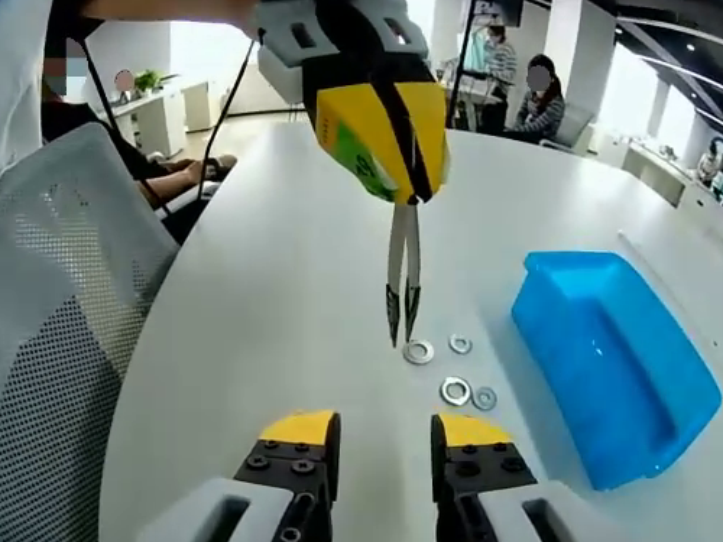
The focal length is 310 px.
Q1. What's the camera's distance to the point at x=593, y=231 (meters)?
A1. 0.336 meters.

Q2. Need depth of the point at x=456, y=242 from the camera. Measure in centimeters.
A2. 28.5 centimeters.

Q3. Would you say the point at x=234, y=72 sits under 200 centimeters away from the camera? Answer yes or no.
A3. No.

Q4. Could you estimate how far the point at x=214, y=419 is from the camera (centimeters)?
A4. 14.2 centimeters.

